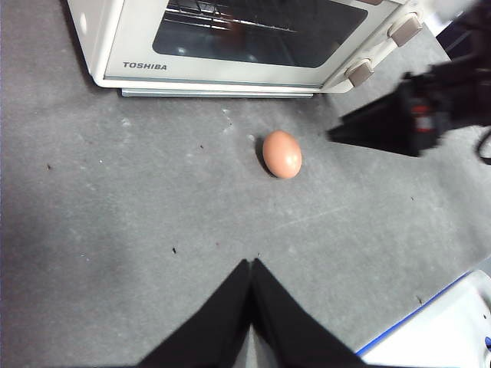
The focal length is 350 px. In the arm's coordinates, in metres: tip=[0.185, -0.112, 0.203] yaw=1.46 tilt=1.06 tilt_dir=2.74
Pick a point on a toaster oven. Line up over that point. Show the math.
Toaster oven: at (147, 47)
Where the gripper would land: (139, 358)
Offset right in the picture ~ -0.054 m, ignoring height (the point only appears right of the landing spot because of the viewpoint)
Offset up in the picture ~ 0.218 m
Picture right, in the arm's axes = (cos(yaw), sin(yaw)) = (cos(1.46), sin(1.46)) = (0.111, 0.994)
Picture up, in the arm's axes = (-sin(yaw), cos(yaw)) = (-0.994, 0.111)
Move = offset right * picture right + offset up * picture up = -0.054 * (0.111, 0.994) + 0.218 * (-0.994, 0.111) = (-0.223, -0.029) m
Goal = tip + move = (0.185, -0.112) + (-0.223, -0.029) = (-0.038, -0.141) m
Length of the move = sqrt((-0.223)**2 + (-0.029)**2) = 0.225 m
Lined up before moving (within 0.02 m)? 0.225 >= 0.02, so no
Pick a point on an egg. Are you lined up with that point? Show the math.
Egg: at (281, 153)
Where the gripper would land: (139, 358)
Offset right in the picture ~ 0.112 m
Offset up in the picture ~ 0.213 m
Picture right, in the arm's axes = (cos(yaw), sin(yaw)) = (cos(1.46), sin(1.46)) = (0.111, 0.994)
Picture up, in the arm's axes = (-sin(yaw), cos(yaw)) = (-0.994, 0.111)
Move = offset right * picture right + offset up * picture up = 0.112 * (0.111, 0.994) + 0.213 * (-0.994, 0.111) = (-0.199, 0.135) m
Goal = tip + move = (0.185, -0.112) + (-0.199, 0.135) = (-0.014, 0.023) m
Length of the move = sqrt((-0.199)**2 + 0.135**2) = 0.240 m
Lined up (within 0.02 m)? 0.240 >= 0.02, so no
